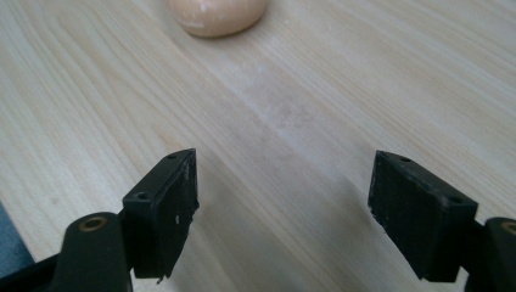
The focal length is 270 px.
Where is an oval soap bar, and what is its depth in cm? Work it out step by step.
Location: (212, 18)
Endpoints: (175, 18), (258, 18)
Apparent span = 258 - 175 = 83 px
Physical span: about 4.2 cm
Distance from the camera = focal length * physical span / apparent span = 270 * 4.2 / 83 = 13.7 cm
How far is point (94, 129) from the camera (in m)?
0.125
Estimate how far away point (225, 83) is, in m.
0.132
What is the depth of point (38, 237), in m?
0.108
